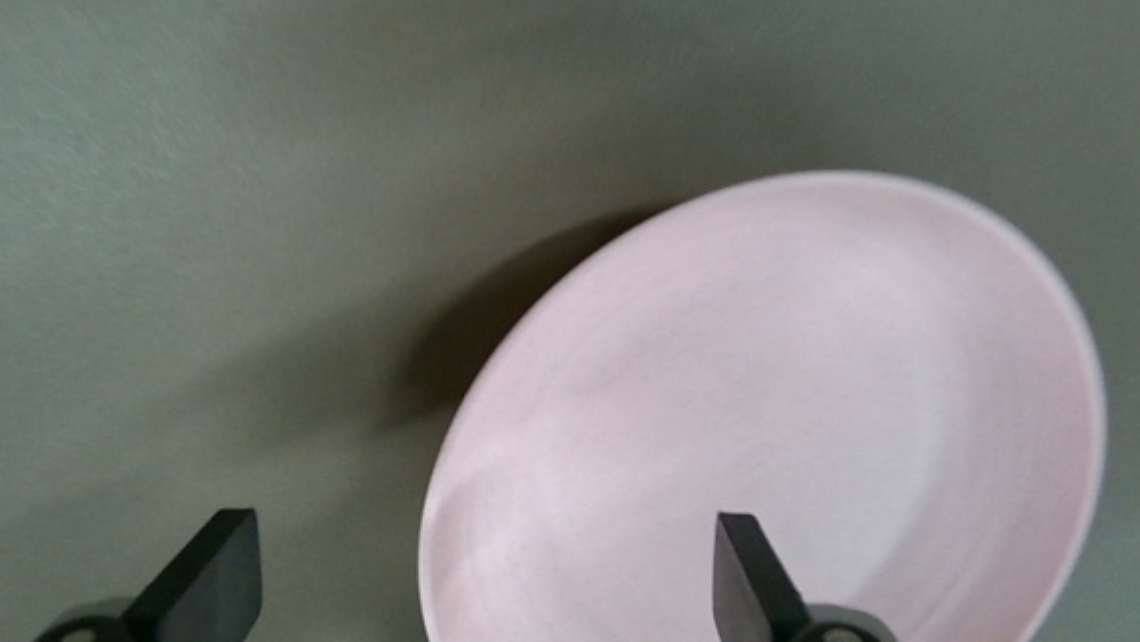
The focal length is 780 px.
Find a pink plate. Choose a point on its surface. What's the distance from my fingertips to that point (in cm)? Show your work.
Where the fingertips would meet: at (485, 559), depth ≈ 16.4 cm
Pink plate: at (788, 439), depth ≈ 24.0 cm
Forward = object depth - fingertip depth = 24.0 - 16.4 = 7.6 cm
Right of the fingertips ≈ 8.9 cm
Down from the fingertips ≈ -0.9 cm
Total distance = √(forward² + right² + down²) = √(7.6² + 8.9² + (-0.9)²) = 11.7 cm
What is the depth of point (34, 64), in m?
0.18
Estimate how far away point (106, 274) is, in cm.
19.2
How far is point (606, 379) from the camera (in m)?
0.22
